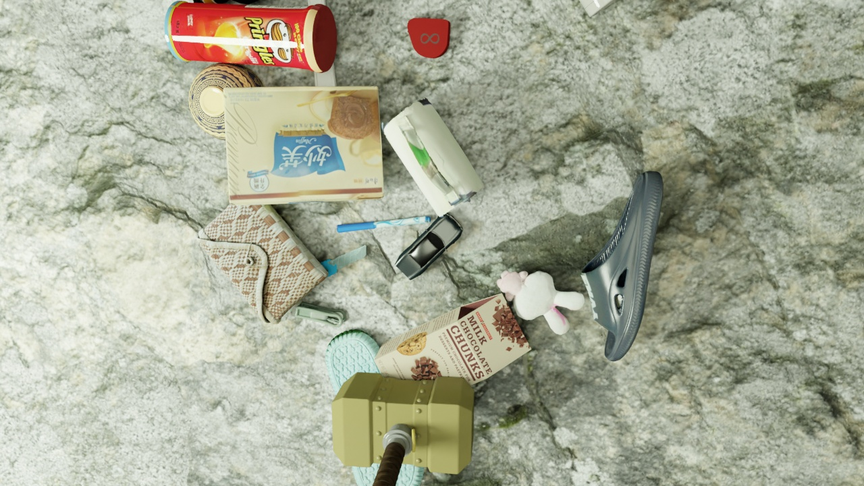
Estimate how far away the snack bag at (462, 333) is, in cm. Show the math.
Edge pixels: (381, 374), (513, 312)
Physical size ≈ 21.4 cm
Size in the image = √((513 − 381)² + (374 − 312)²) = 146 px
Focal length ≈ 620 px
Distance = focal length × physical size / size in the image = 620 × 21.4 / 146 = 90.9 cm
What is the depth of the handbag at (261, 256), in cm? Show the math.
Edge pixels: (221, 212), (299, 302)
Physical size ≈ 17.8 cm
Size in the image = √((299 − 221)² + (302 − 212)²) = 119 px
Distance = focal length × physical size / size in the image = 620 × 17.8 / 119 = 92.7 cm
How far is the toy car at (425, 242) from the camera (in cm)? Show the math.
Edge pixels: (402, 273), (456, 220)
Physical size ≈ 11.0 cm
Size in the image = √((456 − 402)² + (273 − 220)²) = 76 px
Distance = focal length × physical size / size in the image = 620 × 11.0 / 76 = 89.7 cm
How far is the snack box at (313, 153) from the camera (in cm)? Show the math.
Edge pixels: (226, 145), (382, 145)
Physical size ≈ 21.3 cm
Size in the image = 382 − 226 = 156 px
Distance = focal length × physical size / size in the image = 620 × 21.3 / 156 = 84.7 cm
